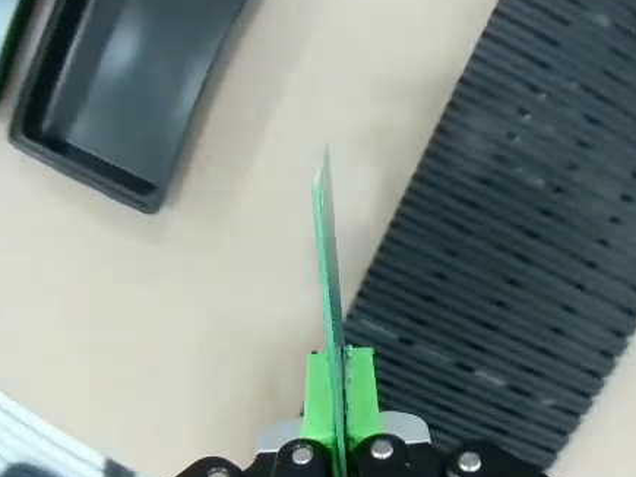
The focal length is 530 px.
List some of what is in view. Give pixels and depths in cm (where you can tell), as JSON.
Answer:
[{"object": "BCB", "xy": [328, 253]}, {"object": "rack", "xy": [589, 193], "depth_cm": 29.6}]

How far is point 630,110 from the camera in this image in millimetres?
282

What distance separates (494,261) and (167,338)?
23.4 centimetres

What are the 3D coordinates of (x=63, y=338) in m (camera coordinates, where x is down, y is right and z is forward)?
(0.078, -0.205, 0.386)

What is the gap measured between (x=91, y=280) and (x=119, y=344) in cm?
5.3

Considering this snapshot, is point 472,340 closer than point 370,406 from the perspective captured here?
No

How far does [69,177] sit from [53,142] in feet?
0.097

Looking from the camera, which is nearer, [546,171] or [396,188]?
[546,171]

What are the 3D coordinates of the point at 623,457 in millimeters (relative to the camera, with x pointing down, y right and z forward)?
(170, 233, 337)

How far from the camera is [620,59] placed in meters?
0.276

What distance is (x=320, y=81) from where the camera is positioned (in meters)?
0.326

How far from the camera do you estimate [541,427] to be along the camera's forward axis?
1.067ft

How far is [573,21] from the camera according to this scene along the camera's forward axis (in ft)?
0.912

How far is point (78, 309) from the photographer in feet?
1.244

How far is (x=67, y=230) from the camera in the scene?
1.209 ft

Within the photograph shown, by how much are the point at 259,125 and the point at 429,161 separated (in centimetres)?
11.2

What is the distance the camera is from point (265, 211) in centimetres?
34.5

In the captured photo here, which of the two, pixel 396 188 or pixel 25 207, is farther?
pixel 25 207
